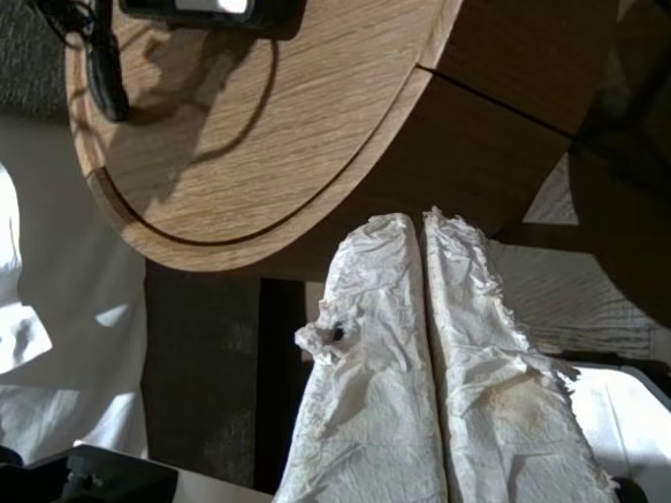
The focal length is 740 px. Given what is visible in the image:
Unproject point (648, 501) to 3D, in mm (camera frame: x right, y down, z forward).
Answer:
(261, 209, 602)

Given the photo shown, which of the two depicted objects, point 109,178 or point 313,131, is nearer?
point 313,131

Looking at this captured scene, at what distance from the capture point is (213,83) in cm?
47.8

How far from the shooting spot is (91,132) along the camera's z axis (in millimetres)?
578

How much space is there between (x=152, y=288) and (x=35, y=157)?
22.4 centimetres

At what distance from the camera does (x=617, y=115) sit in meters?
0.89

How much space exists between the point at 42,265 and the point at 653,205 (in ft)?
2.37

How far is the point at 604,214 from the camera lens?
91.3 cm

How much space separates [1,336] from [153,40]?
42.8 centimetres

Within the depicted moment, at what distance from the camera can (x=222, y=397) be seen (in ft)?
3.51

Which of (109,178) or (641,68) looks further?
(641,68)

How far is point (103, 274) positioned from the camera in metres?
0.94

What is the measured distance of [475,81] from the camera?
0.38 meters

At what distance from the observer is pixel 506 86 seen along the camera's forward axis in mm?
401

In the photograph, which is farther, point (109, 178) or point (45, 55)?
point (45, 55)

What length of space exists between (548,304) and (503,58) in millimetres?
627

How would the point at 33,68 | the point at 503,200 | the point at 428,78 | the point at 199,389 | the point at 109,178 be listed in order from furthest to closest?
the point at 199,389 > the point at 33,68 > the point at 109,178 > the point at 503,200 > the point at 428,78

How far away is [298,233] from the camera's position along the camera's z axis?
1.328 ft

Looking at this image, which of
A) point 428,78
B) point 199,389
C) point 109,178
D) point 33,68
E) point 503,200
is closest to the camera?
point 428,78

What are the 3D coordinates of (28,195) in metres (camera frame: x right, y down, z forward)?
(-0.352, -0.064, 0.860)

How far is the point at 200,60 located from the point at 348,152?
157 millimetres

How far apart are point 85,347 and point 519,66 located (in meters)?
0.69

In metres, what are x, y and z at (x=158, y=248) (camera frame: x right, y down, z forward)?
(-0.120, -0.002, 0.507)
